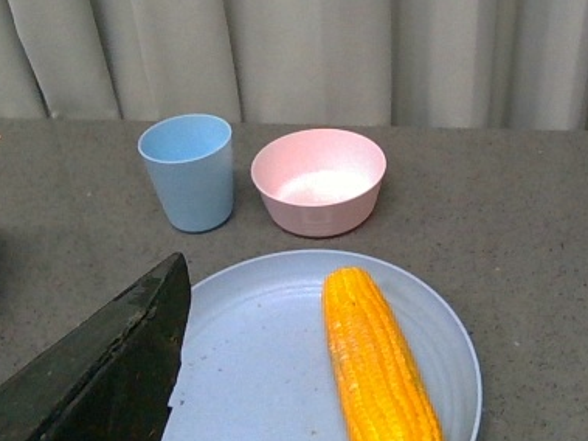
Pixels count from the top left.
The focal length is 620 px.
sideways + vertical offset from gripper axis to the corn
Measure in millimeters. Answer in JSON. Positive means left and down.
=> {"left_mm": 3, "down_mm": 230}
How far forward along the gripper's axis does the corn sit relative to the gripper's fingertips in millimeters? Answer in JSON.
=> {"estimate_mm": 130}
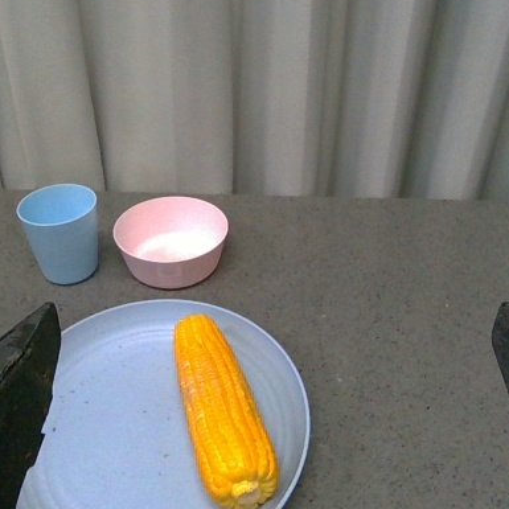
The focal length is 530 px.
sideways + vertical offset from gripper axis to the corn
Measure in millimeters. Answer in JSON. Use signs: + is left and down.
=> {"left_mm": 3, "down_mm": 230}
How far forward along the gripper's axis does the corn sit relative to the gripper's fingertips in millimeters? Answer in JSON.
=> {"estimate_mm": 131}
